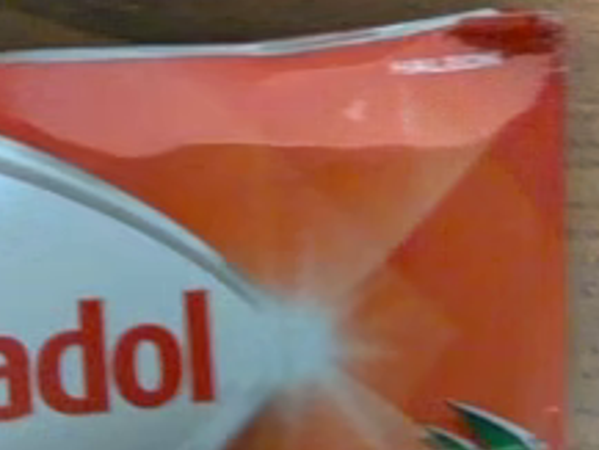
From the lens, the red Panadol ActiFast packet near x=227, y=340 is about 0.074 m away.
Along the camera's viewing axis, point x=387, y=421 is 0.076 m out.
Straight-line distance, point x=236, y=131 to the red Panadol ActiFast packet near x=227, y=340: 0.018 m.
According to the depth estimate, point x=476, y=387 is 0.078 m from the camera.
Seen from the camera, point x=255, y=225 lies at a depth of 0.075 m.
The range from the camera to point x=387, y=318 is 0.076 m.
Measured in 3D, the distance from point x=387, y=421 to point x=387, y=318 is 0.009 m.
